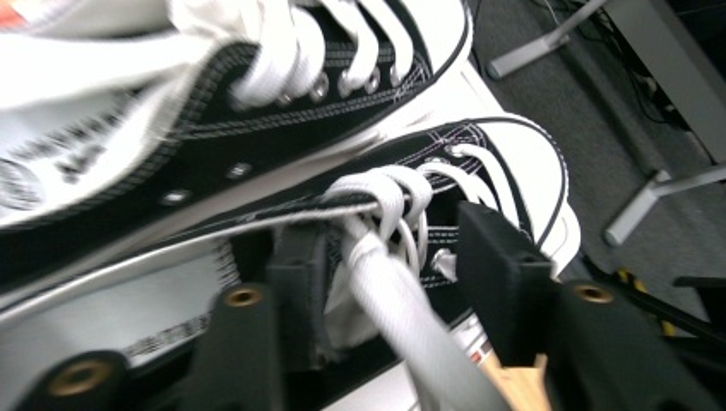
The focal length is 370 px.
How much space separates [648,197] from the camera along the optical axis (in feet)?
5.00

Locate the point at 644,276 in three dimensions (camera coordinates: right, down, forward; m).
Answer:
(1.107, 0.280, 1.447)

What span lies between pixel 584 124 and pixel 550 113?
18.3cm

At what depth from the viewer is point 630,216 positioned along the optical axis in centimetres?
146.0

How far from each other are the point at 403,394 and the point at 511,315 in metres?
0.28

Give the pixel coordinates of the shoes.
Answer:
(386, 120)

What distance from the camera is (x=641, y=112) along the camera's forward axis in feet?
5.59

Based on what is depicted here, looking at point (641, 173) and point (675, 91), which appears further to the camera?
point (641, 173)

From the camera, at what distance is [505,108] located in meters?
1.42

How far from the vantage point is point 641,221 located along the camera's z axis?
1.52 metres

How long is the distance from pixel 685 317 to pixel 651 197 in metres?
0.58

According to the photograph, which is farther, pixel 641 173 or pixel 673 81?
pixel 641 173

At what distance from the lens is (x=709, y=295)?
108.6 cm

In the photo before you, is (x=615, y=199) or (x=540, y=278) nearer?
(x=540, y=278)

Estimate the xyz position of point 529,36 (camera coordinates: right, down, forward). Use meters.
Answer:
(0.710, -0.713, 1.567)

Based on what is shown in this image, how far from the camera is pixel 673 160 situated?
5.562ft

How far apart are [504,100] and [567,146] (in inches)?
12.94

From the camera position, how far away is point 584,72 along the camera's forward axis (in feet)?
5.37
